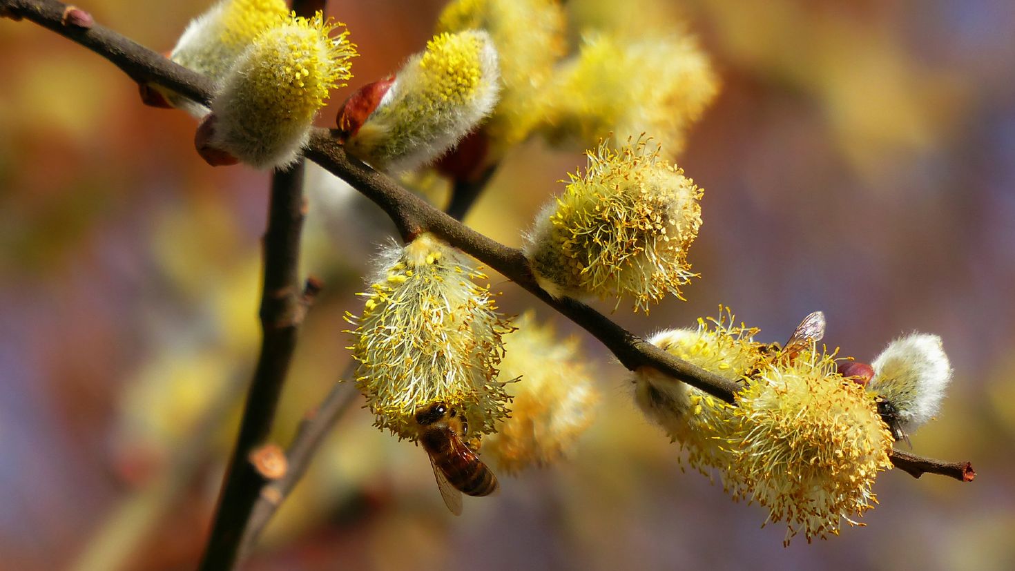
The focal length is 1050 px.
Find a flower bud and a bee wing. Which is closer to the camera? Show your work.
Flower bud: pixel (429, 340), depth ≈ 11.5 cm
Bee wing: pixel (448, 490), depth ≈ 14.8 cm
Depths: 11.5 < 14.8
Answer: flower bud
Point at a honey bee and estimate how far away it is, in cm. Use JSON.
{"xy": [453, 456], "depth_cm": 13.3}
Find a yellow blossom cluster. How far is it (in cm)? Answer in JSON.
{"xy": [618, 228], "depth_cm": 11.1}
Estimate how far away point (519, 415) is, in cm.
14.8
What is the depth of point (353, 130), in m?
0.12
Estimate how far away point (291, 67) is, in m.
0.11
